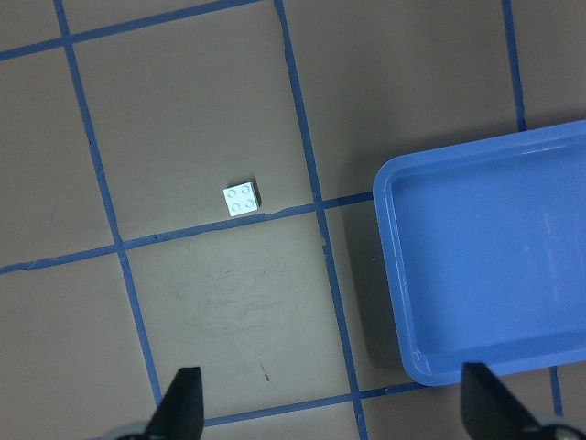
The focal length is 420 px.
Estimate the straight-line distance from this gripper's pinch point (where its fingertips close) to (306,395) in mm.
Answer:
398

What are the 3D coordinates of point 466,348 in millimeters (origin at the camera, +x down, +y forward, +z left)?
(153, 510, -205)

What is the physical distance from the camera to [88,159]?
49.4cm

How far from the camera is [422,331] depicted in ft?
1.672

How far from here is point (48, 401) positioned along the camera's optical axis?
0.535m

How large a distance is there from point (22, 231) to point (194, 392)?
477 millimetres

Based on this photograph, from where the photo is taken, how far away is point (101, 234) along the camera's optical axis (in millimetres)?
505

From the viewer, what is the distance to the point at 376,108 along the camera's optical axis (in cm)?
47.9

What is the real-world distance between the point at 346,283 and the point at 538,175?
0.251 meters

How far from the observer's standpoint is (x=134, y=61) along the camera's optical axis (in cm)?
47.9

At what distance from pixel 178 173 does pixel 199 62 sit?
12.7 centimetres

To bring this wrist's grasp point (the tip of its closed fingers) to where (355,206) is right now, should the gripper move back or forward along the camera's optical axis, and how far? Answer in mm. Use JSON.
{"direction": "forward", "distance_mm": 334}

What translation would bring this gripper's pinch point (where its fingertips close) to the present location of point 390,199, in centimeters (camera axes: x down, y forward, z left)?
(-8.3, 32.4, -9.6)

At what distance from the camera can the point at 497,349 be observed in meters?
0.502

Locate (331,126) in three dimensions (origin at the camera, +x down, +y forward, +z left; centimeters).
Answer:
(-10.8, 48.3, -4.2)

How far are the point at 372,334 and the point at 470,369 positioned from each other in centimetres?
38.8

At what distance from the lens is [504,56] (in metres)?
0.469

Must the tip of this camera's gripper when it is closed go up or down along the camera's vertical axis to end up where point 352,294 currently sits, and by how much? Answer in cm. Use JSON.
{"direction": "down", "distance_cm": 3.0}

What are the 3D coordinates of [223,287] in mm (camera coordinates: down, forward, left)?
(79, 511, 86)

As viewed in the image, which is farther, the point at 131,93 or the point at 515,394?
the point at 515,394

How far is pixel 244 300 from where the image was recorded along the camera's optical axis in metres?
0.512

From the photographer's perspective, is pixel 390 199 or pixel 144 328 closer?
pixel 390 199

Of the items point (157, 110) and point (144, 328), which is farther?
point (144, 328)

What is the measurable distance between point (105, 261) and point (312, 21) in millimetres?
367

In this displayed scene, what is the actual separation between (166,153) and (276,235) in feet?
0.522
